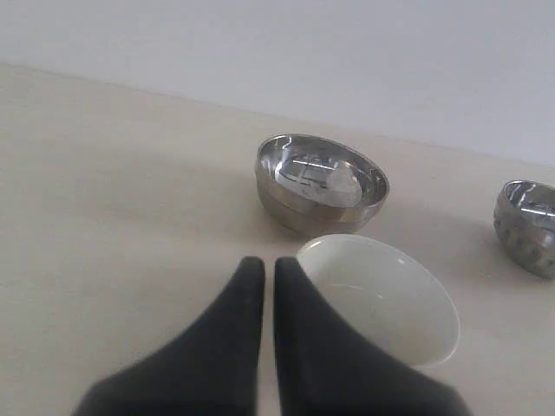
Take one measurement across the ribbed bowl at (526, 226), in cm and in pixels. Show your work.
True size ≈ 10.3 cm
Edges: (524, 180), (524, 269)
Size in pixels = 269 - 180 = 89 px
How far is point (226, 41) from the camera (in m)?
0.633
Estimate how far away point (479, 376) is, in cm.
33.3
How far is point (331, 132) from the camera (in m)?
0.684
